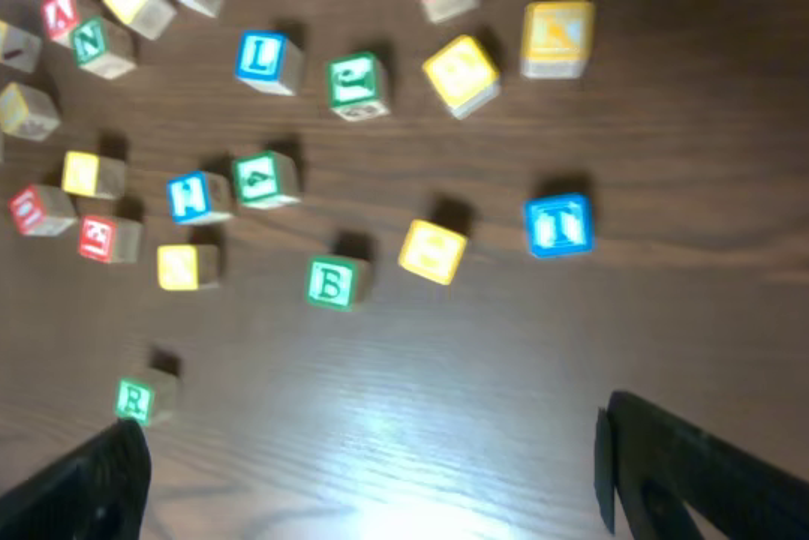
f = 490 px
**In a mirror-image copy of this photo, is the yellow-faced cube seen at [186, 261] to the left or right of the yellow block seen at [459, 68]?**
right

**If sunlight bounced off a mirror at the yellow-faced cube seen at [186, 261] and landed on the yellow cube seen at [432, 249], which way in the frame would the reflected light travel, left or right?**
right

